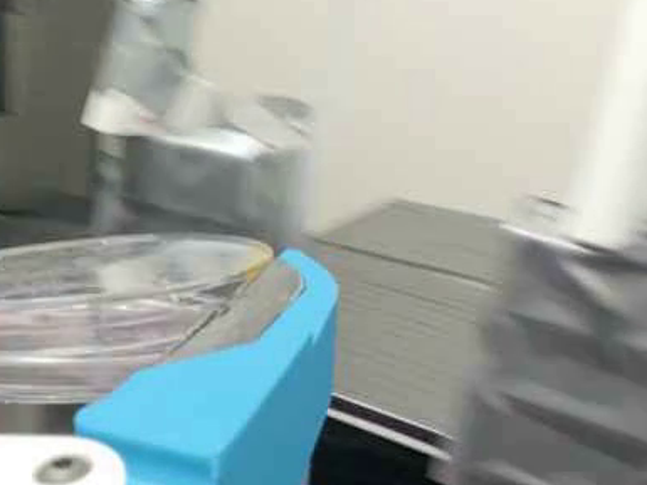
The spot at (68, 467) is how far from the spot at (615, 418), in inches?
The estimated distance from the spot at (68, 467) to the spot at (615, 418) is 11.0 in.
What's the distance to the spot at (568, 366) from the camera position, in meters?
The range from the camera to the spot at (568, 366) is 0.308 m.
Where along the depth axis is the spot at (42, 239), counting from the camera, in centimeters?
The spot at (42, 239) sits 49.6 cm from the camera.
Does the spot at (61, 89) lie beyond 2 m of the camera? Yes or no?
No.
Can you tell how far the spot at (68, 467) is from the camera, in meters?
Along the camera's viewing axis, the spot at (68, 467) is 0.068 m out.
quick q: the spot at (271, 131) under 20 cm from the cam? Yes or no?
No.
